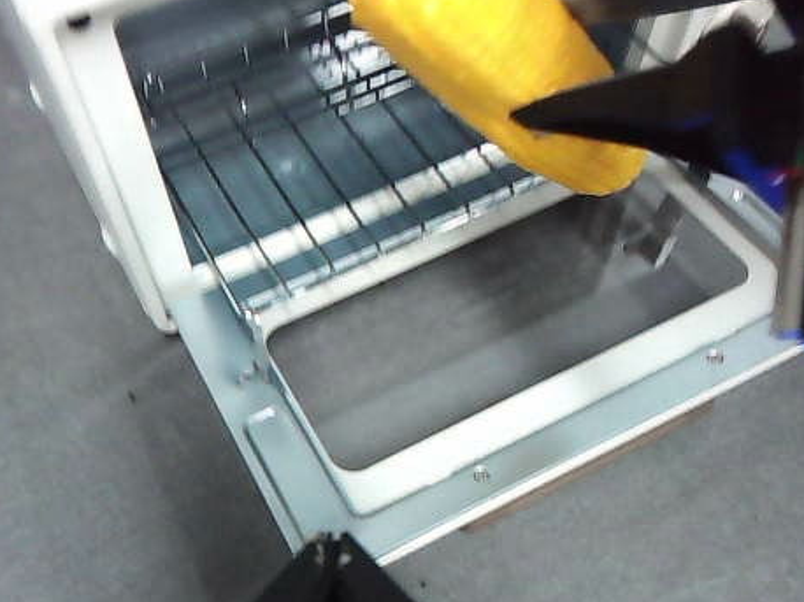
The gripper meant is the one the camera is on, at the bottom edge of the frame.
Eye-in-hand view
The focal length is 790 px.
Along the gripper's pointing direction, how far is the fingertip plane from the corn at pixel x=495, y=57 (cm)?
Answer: 19.5 centimeters
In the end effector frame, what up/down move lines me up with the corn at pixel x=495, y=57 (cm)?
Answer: up: 8.5 centimeters
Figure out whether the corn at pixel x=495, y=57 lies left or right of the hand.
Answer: right
